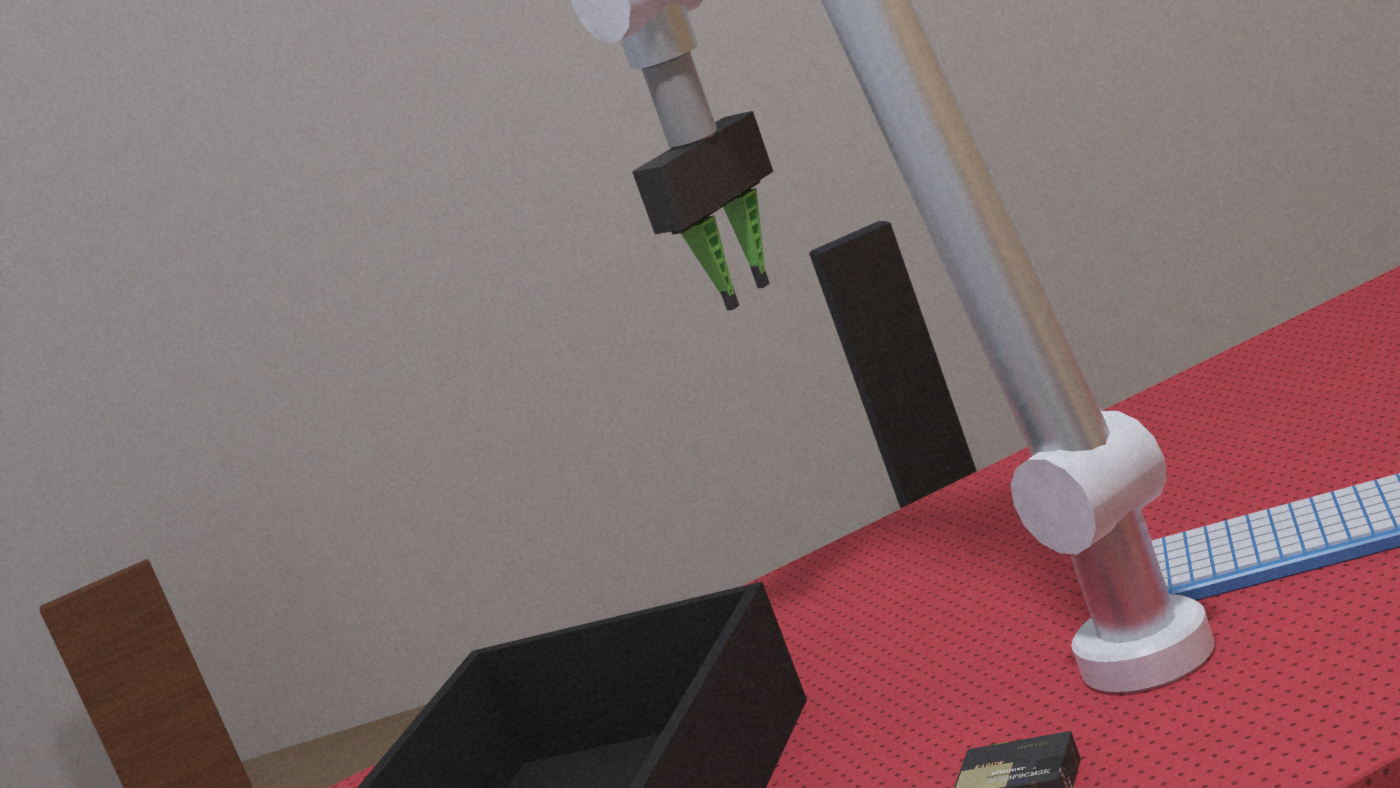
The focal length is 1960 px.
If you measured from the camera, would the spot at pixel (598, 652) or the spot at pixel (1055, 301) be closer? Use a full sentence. The nearer to the camera, of the spot at pixel (598, 652) and the spot at pixel (1055, 301), is the spot at pixel (598, 652).
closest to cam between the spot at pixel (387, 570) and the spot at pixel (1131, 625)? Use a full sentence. Measured from the camera, the closer of the spot at pixel (387, 570) and the spot at pixel (1131, 625) is the spot at pixel (1131, 625).
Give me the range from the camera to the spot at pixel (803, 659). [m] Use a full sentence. The estimated depth of the spot at pixel (803, 659) from the camera is 1.86 m.
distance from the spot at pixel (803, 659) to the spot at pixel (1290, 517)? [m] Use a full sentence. The spot at pixel (803, 659) and the spot at pixel (1290, 517) sit about 0.46 m from each other.
